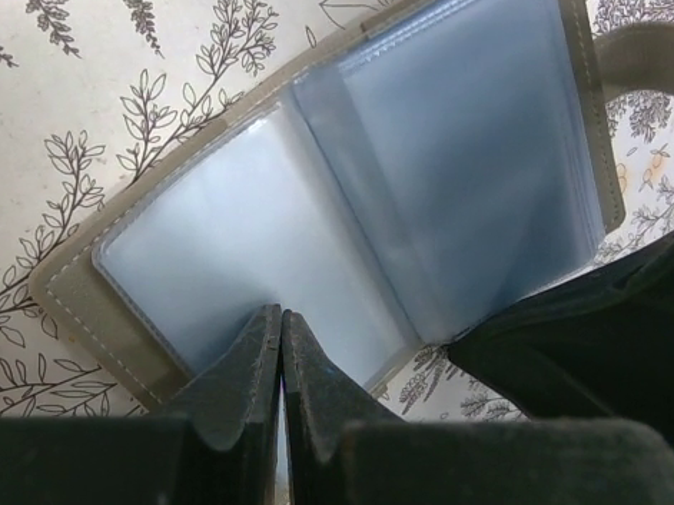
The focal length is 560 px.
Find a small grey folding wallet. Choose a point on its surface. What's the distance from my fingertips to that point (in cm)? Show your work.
Where the fingertips would meet: pixel (280, 323), depth: about 14.9 cm
Small grey folding wallet: pixel (417, 175), depth: about 15.4 cm
Ahead = object depth - fingertip depth = 15.4 - 14.9 = 0.5 cm
Right of the fingertips: about 3.8 cm
Down from the fingertips: about -4.0 cm
Straight-line distance = sqrt(ahead^2 + right^2 + down^2) = sqrt(0.5^2 + 3.8^2 + (-4.0)^2) = 5.5 cm
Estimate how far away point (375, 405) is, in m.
0.082
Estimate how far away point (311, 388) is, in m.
0.090
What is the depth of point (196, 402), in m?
0.084
